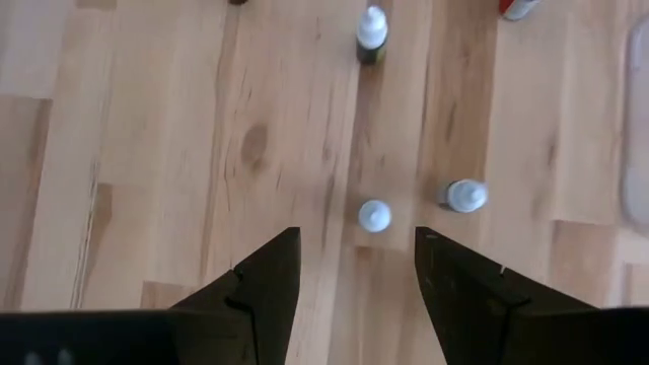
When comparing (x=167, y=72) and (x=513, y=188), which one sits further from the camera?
(x=167, y=72)

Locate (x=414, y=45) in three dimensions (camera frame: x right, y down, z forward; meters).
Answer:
(0.058, -0.093, 0.218)

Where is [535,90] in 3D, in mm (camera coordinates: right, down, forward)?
(135, -60, 211)

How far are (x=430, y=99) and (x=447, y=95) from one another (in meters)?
0.01

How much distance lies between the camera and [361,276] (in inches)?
8.34

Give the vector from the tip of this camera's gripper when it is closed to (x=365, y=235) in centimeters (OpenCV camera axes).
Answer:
(1.4, 1.5, 10.4)

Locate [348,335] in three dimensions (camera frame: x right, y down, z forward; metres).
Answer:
(0.014, 0.097, 0.210)

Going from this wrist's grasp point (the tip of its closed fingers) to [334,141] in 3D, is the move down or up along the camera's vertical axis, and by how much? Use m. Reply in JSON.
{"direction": "up", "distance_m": 0.047}

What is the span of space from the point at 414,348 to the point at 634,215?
6.28 inches

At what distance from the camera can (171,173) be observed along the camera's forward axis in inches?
8.88

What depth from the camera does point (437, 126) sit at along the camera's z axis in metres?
0.21

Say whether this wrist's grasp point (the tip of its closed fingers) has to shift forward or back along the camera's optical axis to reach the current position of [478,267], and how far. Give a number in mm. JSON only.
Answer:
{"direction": "back", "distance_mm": 35}

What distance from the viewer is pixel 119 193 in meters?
0.23

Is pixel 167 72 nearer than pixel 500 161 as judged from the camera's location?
No

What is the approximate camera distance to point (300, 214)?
0.22 m

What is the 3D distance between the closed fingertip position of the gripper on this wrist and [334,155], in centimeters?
11.5

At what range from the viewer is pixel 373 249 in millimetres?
212

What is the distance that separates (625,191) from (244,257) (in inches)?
9.65

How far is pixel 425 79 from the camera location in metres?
0.22

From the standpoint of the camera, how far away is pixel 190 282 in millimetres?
220

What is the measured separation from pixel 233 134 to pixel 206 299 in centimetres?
17.7

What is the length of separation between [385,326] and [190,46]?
0.763 feet

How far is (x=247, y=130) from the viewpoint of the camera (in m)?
0.22

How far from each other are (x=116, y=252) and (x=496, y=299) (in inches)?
9.57
